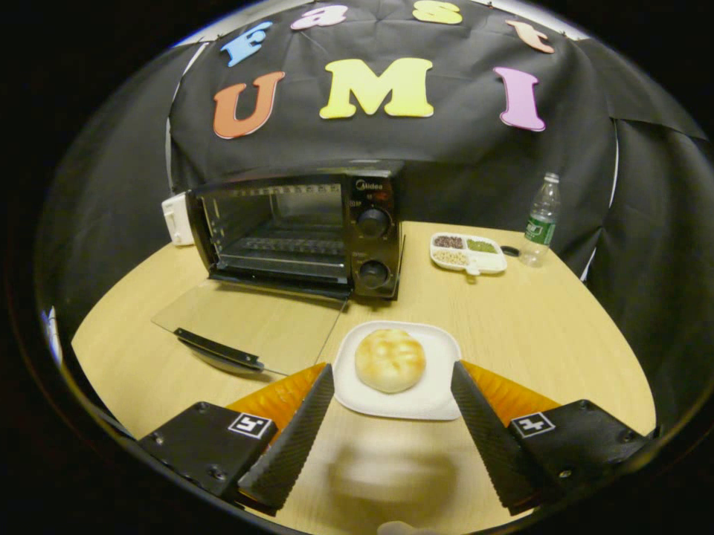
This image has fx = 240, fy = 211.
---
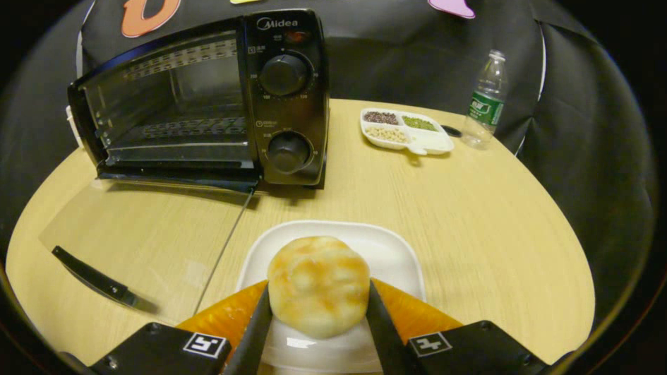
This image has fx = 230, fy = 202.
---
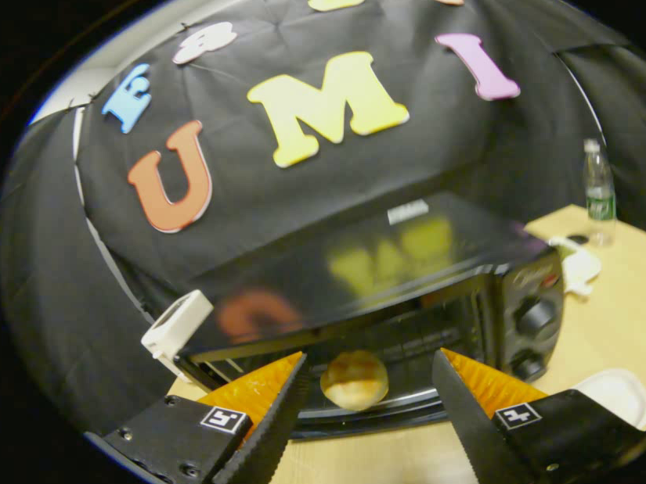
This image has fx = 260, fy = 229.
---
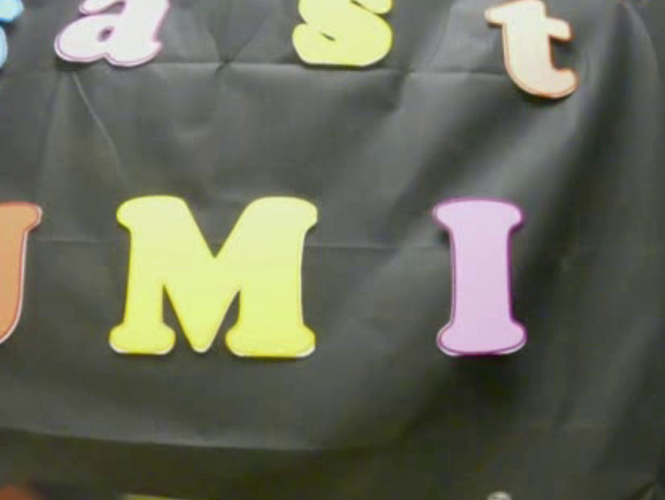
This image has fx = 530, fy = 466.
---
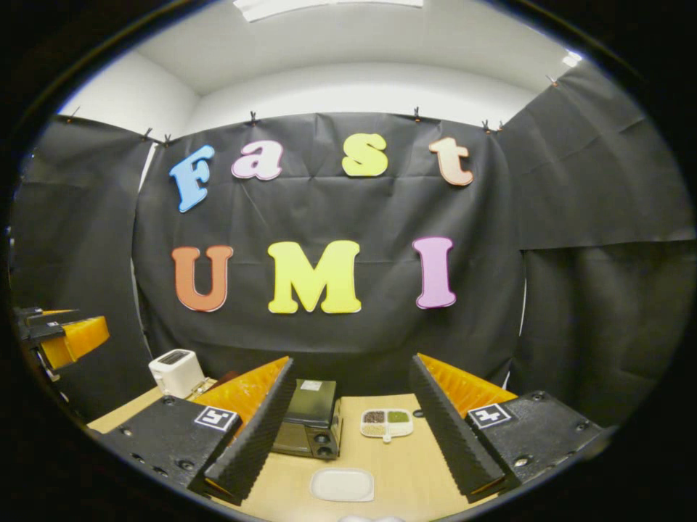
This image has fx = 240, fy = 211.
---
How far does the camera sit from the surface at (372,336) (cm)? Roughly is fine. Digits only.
82
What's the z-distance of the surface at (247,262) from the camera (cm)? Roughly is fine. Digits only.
86
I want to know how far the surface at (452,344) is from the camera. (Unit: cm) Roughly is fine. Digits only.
83
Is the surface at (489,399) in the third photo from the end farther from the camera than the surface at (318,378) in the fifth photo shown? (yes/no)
no
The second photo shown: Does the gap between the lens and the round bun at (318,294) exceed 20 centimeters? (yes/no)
no
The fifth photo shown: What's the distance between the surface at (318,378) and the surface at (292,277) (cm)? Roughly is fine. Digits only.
47
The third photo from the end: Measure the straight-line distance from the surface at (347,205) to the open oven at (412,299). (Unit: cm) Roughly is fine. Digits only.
46
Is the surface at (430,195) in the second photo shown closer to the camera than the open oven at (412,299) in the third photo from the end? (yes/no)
no
